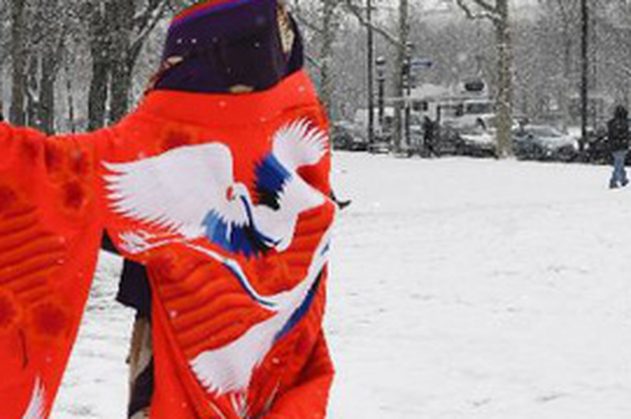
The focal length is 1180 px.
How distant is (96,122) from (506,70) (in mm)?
19577

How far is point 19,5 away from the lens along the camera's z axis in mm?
20086

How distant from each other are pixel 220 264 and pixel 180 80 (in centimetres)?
45

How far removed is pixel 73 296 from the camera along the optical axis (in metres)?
2.71

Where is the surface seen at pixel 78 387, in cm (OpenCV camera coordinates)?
(-128, 96, 621)

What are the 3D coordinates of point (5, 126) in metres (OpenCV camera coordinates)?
(-0.71, -0.19, 2.63)

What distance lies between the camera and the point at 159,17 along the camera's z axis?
2179 cm

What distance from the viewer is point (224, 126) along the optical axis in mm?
2817

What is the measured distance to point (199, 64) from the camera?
2791 mm

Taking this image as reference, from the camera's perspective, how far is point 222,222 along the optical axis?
2.81m

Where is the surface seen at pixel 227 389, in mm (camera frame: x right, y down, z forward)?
(-212, 434, 2813)

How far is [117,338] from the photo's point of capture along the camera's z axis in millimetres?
7875

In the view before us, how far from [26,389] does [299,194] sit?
821mm

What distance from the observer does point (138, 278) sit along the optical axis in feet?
9.33

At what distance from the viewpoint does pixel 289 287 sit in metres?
2.93

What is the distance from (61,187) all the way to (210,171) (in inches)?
14.1
